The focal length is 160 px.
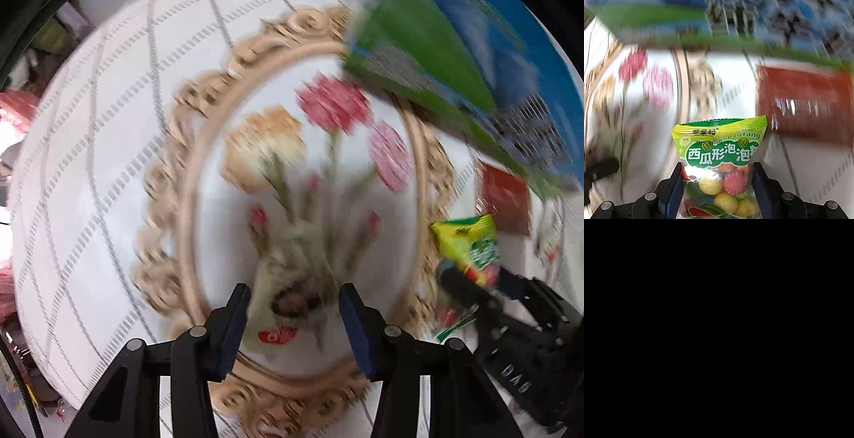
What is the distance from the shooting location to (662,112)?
0.139 meters

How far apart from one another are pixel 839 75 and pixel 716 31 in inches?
4.52

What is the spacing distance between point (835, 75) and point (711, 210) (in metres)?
0.149

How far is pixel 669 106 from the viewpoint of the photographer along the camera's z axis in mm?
139

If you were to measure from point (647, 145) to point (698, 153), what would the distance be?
2.72 inches

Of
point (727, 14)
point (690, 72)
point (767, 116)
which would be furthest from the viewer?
point (690, 72)

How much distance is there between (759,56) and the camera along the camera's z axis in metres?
0.133

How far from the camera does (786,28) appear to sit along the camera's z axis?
0.299 ft

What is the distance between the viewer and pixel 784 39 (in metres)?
0.103

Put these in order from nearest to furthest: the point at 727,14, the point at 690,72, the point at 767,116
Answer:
the point at 727,14 < the point at 767,116 < the point at 690,72

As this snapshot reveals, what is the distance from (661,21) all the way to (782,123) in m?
0.127

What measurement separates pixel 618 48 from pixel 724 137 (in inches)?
7.93

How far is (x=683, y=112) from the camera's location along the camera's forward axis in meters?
0.134

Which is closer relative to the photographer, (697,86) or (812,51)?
(812,51)

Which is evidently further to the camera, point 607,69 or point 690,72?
point 607,69

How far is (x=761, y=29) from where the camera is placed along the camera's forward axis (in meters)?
0.100

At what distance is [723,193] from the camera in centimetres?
8.7

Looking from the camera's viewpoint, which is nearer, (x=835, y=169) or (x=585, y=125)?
(x=835, y=169)

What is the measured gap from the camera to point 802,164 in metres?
0.103

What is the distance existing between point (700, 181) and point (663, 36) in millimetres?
128

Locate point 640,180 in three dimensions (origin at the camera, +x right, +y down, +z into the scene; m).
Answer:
(-0.076, 0.067, 0.128)

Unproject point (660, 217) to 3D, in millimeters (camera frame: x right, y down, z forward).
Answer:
(-29, 51, 59)

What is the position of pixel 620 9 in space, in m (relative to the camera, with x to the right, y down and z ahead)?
(-0.080, -0.086, 0.090)
